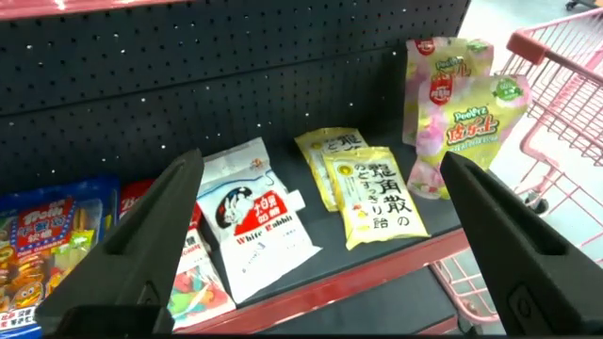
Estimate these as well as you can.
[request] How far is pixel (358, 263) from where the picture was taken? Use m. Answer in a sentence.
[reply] Relative to the camera, pixel (358, 263) sits at a depth of 0.449 metres.
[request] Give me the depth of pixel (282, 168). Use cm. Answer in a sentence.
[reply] Looking through the camera, pixel (282, 168) is about 56.9 centimetres away.
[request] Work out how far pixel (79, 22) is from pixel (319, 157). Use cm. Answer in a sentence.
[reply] The distance of pixel (79, 22) from pixel (319, 157) is about 38.9 centimetres.
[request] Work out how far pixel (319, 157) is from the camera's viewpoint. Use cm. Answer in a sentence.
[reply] The distance from the camera to pixel (319, 157) is 56.0 centimetres.
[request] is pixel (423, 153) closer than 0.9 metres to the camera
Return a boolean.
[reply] True
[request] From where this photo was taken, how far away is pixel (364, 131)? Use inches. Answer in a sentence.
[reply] Measured from the camera, pixel (364, 131) is 25.2 inches away.
